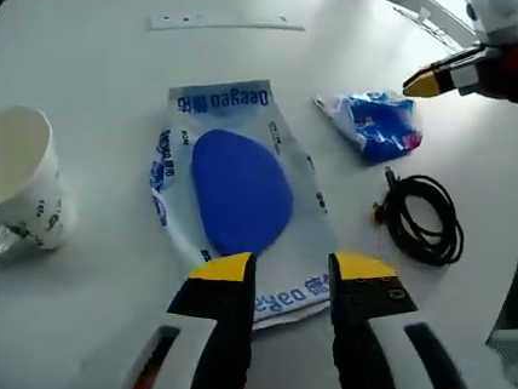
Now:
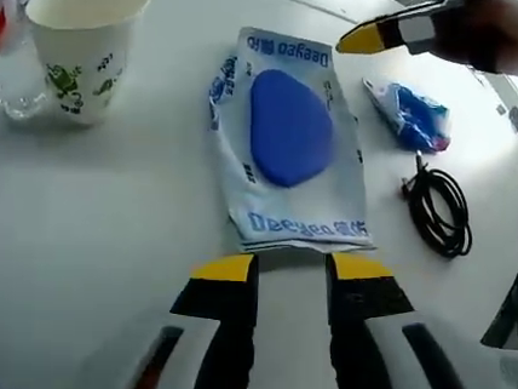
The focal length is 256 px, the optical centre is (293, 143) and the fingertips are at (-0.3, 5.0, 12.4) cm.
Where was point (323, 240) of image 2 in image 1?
[295, 308]
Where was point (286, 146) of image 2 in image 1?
[240, 217]
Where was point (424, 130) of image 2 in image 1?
[391, 134]
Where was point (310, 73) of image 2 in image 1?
[251, 119]
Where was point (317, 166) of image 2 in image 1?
[277, 227]
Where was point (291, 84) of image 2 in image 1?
[232, 141]
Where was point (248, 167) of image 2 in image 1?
[206, 253]
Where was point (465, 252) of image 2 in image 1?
[457, 257]
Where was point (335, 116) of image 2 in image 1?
[287, 161]
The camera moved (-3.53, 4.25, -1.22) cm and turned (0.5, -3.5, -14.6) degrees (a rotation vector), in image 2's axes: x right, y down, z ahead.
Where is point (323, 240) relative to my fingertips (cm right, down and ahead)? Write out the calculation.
Same point in image 1: (295, 308)
Lens distortion: too large to triangulate
Depth: about 14.4 cm
Right of the camera: about 1.8 cm
Down from the camera: about 5.8 cm
Offset = (right, down, depth) - fingertips = (1.8, 5.8, 14.4) - (-0.3, 5.0, 12.4) = (2.1, 0.8, 2.0) cm
Between the fingers? no
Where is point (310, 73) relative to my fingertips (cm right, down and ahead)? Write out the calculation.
Same point in image 1: (251, 119)
Lens distortion: small
Without the rotation = (251, 119) rotated by (-0.5, 3.5, 14.6) degrees = (274, 114)
Disparity in y = 114 - 73 = 41 px
Pixels from centre = 114 - 143 = -29 px
Depth = (focal length * move down - pixels from centre * move ahead) / disparity = (256 * 4.25 - (-29) * (-1.22)) / 41 = (1088 - 35.38) / 41 = 1052.62 / 41 = 25.7 cm
Right of the camera: about 1.8 cm
Down from the camera: about -7.2 cm
Offset = (right, down, depth) - fingertips = (1.8, -7.2, 25.7) - (-0.3, 5.0, 12.4) = (2.1, -12.2, 13.3) cm
Between the fingers? no
